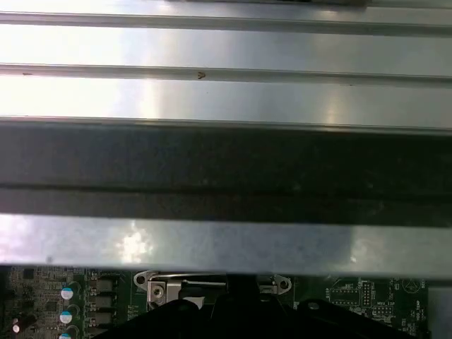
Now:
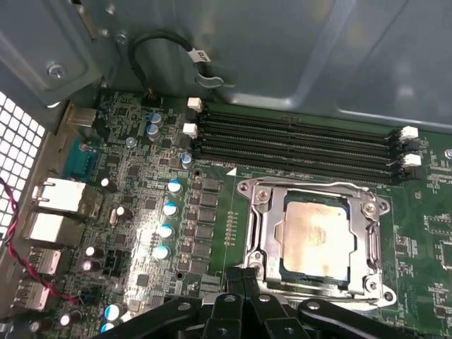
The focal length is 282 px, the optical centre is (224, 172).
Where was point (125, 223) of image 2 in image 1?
[29, 328]
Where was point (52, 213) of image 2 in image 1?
out of view
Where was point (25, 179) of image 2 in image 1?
out of view
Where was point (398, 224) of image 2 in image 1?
[299, 300]
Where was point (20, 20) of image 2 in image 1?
out of view
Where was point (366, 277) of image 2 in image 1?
out of view
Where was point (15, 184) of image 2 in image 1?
out of view
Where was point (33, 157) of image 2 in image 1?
out of view
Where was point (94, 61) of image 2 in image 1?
out of view
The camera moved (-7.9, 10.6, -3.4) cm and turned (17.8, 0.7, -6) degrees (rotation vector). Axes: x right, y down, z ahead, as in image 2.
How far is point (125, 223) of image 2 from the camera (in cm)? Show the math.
In image 1: (29, 328)
Lens distortion: small
With the camera's turn undone = (29, 328) rotated by (-17.8, -0.7, 6) degrees = (-53, 443)
Disparity in y = 443 - 223 = 220 px
Pixels from centre = 443 - 172 = 271 px
Depth = (focal length · move down - pixels from centre · move ahead) / disparity = (282 · 10.6 - 271 · (-3.4)) / 220 = (2989.2 - (-921.4)) / 220 = 3910.6 / 220 = 17.8 cm
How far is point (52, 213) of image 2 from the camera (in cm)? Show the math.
In image 1: out of view, so can't triangulate
Depth ≈ 15.3 cm
